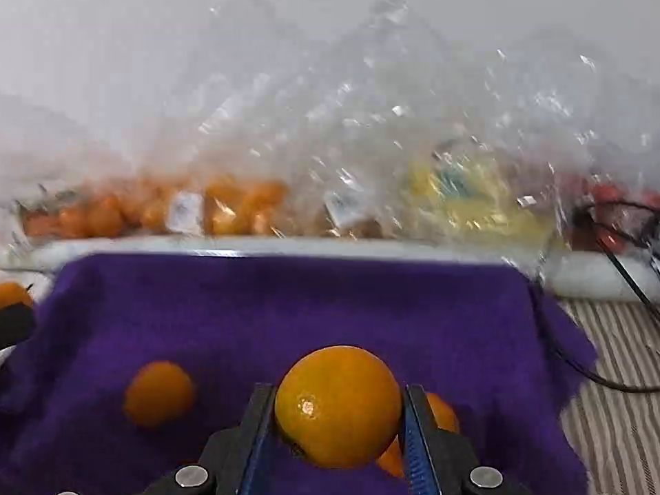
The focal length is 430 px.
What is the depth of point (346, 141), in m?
0.334
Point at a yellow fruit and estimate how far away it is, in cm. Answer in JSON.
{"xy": [336, 405], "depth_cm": 10.1}
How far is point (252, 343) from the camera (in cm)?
26.3
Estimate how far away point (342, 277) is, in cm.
27.2
